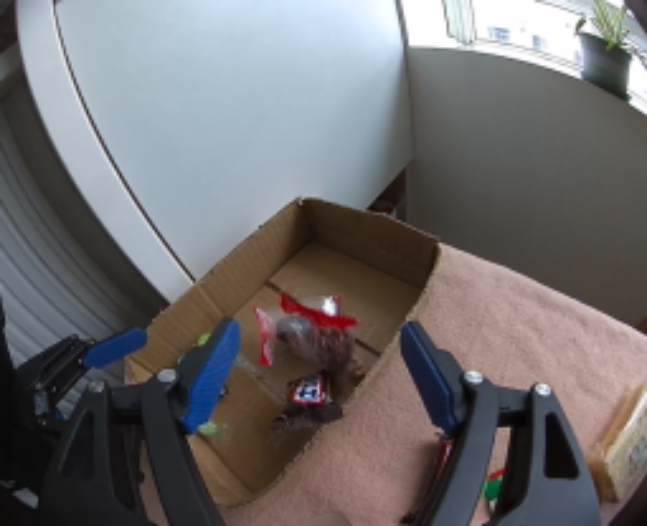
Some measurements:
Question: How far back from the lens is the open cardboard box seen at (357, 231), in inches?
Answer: 10in.

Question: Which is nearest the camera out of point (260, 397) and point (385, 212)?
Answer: Point (260, 397).

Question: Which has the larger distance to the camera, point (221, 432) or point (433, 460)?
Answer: Point (221, 432).

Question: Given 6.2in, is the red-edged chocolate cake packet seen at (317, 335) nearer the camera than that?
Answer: No.

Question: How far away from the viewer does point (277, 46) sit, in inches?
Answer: 10in.

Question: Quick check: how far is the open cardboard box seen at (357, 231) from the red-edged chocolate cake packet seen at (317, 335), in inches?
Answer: 4in.

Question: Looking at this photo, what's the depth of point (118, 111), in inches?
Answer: 6in.

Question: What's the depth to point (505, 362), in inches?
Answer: 7in.

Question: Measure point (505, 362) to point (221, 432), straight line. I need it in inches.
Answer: 10in.

